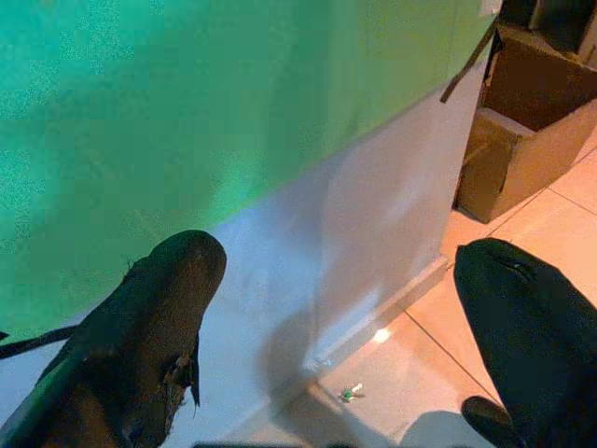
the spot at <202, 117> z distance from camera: 27 cm.
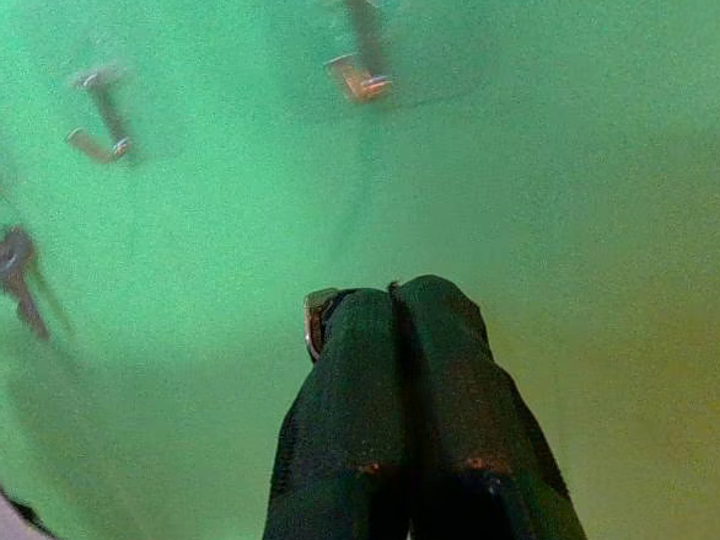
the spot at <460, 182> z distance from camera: 13 cm.
